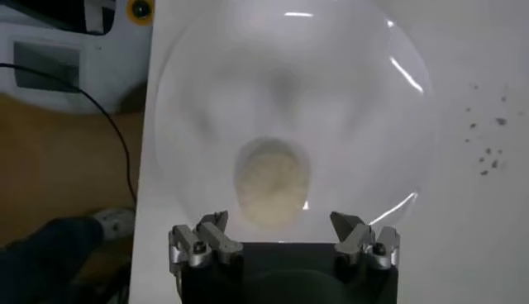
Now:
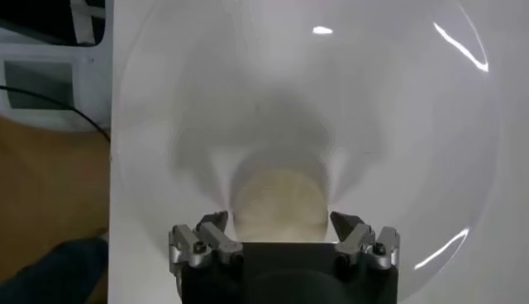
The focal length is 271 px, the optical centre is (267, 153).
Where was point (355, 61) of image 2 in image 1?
[336, 77]
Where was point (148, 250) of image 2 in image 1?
[168, 210]
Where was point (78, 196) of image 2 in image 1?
[72, 176]
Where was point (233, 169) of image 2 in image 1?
[239, 152]
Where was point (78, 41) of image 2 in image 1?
[88, 30]
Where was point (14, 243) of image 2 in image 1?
[4, 218]
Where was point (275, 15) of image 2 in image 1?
[279, 38]
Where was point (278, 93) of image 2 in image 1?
[277, 97]
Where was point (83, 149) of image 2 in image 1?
[79, 132]
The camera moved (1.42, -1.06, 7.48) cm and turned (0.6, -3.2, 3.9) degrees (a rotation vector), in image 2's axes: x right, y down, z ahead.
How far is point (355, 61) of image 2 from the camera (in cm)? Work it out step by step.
Same point in image 1: (336, 77)
Lens distortion: small
Without the rotation = (336, 77) rotated by (-0.6, 3.2, -3.9) degrees = (347, 74)
Disparity in y = 74 - 61 = 13 px
Pixels from centre = 74 - 153 = -79 px
Depth = (focal length * move down - pixels from centre * move ahead) / disparity = (271 * (-1.06) - (-79) * 7.48) / 13 = (-287.26 - (-590.92)) / 13 = 303.66 / 13 = 23.4 cm
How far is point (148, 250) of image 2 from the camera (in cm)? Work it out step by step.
Same point in image 1: (168, 210)
Lens distortion: small
Without the rotation = (168, 210) rotated by (-0.6, 3.2, -3.9) degrees = (189, 218)
Disparity in x = 189 - 148 = 41 px
Pixels from centre = 189 - 267 = -78 px
Depth = (focal length * move right - pixels from centre * move ahead) / disparity = (271 * 1.42 - (-78) * 7.48) / 41 = (384.82 - (-583.44)) / 41 = 968.26 / 41 = 23.6 cm
